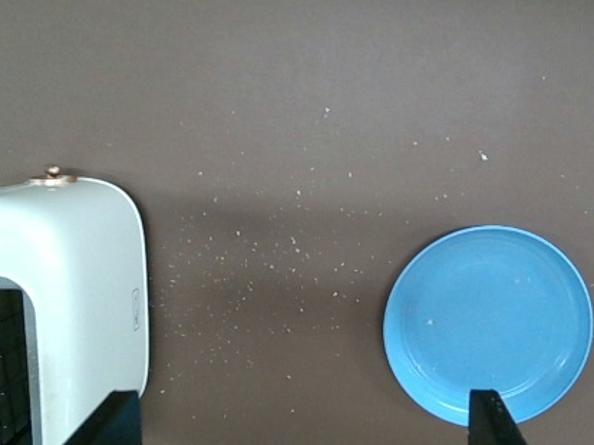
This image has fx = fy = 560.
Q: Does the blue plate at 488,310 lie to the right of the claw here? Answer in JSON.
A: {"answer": true}
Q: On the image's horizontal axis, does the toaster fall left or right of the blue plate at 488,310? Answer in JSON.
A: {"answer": "left"}
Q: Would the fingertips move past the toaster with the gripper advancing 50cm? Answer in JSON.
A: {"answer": true}
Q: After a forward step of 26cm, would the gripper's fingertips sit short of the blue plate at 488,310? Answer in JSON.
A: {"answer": true}
